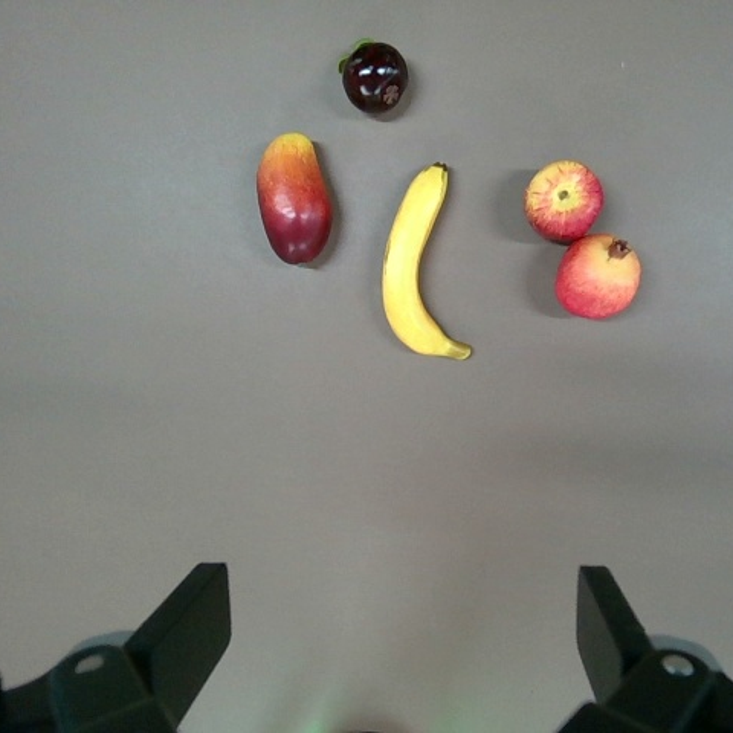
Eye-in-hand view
Hey, is the hand aimed at the banana located at (410,319) to within about 3 centimeters? -> Nope
Where along the depth axis is the banana located at (410,319), counting from the camera? -> 58.2 centimeters
